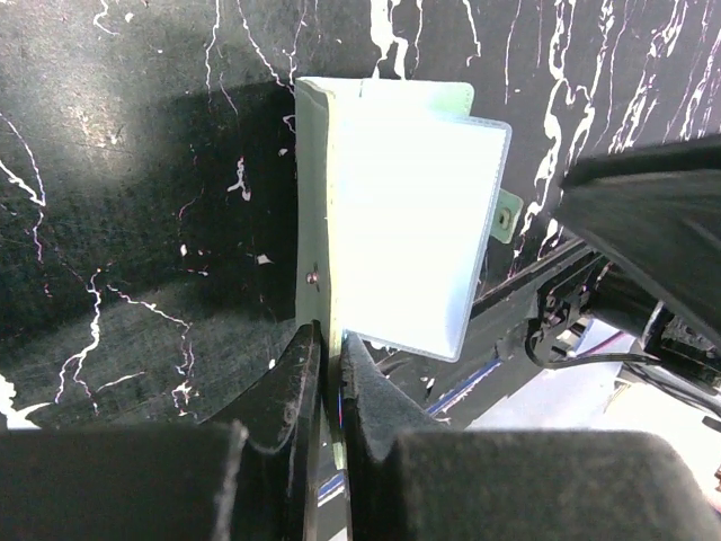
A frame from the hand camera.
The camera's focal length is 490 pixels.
1. In three-dimensional space, how far apart are the spot at (417, 364) and the spot at (634, 285)?
0.240 m
2. From where this photo was taken, how far away is the spot at (668, 280)?
0.161 m
3. Camera distance of the spot at (153, 222)?
0.155 m
